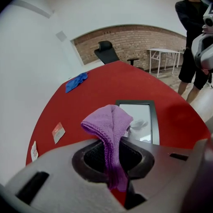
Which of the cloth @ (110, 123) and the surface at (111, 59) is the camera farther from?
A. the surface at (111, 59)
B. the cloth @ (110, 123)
A.
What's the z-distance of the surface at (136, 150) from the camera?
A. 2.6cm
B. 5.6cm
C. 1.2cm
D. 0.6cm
B.
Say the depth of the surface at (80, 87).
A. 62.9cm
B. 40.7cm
B.
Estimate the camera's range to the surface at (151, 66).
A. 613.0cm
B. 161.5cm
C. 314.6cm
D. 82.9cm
B.
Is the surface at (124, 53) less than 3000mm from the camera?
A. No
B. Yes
B.
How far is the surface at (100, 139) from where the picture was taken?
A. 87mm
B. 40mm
A.
